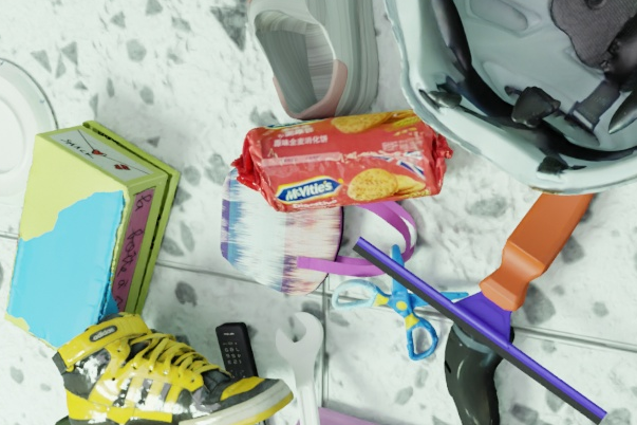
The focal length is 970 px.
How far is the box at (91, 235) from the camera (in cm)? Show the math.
Edge pixels: (97, 123), (55, 349)
True size across the view ≈ 23.1 cm
Size in pixels = √((97 − 55)² + (349 − 123)²) = 230 px
Depth = focal length × true size ÷ size in pixels = 970 × 23.1 ÷ 230 = 97.4 cm
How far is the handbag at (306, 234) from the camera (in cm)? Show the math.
Edge pixels: (221, 210), (414, 249)
True size across the view ≈ 17.6 cm
Size in pixels = √((414 − 221)² + (249 − 210)²) = 197 px
Depth = focal length × true size ÷ size in pixels = 970 × 17.6 ÷ 197 = 86.7 cm
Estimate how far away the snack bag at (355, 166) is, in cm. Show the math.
Edge pixels: (235, 172), (451, 150)
True size across the view ≈ 17.8 cm
Size in pixels = √((451 − 235)² + (172 − 150)²) = 217 px
Depth = focal length × true size ÷ size in pixels = 970 × 17.8 ÷ 217 = 79.6 cm
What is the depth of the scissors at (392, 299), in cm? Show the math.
Edge pixels: (359, 277), (419, 361)
True size across the view ≈ 9.1 cm
Size in pixels = √((419 − 359)² + (361 − 277)²) = 103 px
Depth = focal length × true size ÷ size in pixels = 970 × 9.1 ÷ 103 = 85.7 cm
